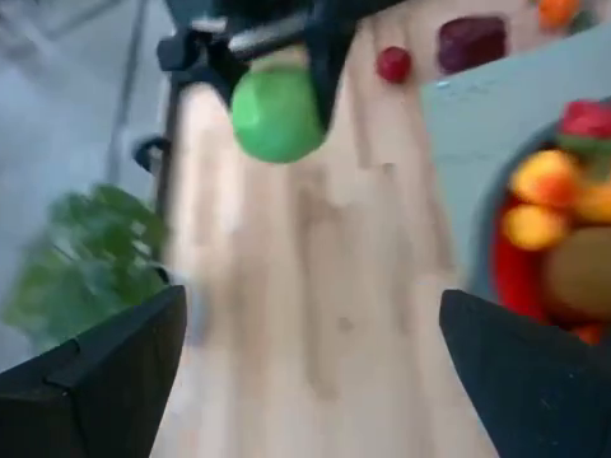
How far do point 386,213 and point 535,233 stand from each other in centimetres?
27.3

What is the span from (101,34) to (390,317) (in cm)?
305.5

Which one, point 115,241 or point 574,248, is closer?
point 574,248

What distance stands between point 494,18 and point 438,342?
1.257 ft

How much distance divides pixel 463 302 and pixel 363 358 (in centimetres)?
37.8

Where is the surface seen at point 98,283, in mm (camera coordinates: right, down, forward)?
(-194, 51, 372)

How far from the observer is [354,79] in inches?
24.27

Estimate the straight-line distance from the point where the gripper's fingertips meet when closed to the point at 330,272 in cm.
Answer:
40.2

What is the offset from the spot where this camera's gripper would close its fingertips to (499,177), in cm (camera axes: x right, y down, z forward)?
(11.4, -5.1, 14.6)

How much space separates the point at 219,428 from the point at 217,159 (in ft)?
1.29

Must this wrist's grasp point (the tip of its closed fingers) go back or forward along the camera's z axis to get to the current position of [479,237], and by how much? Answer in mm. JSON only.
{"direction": "forward", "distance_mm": 137}

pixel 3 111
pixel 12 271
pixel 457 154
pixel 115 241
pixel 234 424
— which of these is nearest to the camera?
pixel 457 154

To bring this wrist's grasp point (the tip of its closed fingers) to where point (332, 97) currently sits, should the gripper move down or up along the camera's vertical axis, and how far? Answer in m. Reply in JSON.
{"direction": "up", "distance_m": 0.117}

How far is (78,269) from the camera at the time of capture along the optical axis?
37.6 cm

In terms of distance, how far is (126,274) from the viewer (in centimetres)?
38.4

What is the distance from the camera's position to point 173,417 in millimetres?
509

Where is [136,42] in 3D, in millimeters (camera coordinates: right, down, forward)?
(-1060, -1171, 2514)

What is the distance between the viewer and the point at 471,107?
37.3cm

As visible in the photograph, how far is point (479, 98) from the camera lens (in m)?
0.37

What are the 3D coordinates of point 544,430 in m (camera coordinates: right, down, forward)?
(0.042, 0.036, 0.075)

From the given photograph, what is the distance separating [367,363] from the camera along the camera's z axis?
453 mm

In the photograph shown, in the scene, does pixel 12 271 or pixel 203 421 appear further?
pixel 12 271

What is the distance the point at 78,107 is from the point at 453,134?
2.72m

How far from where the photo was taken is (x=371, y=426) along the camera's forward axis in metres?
0.43

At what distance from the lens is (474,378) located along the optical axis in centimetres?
9.5

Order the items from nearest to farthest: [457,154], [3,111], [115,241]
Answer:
[457,154] < [115,241] < [3,111]
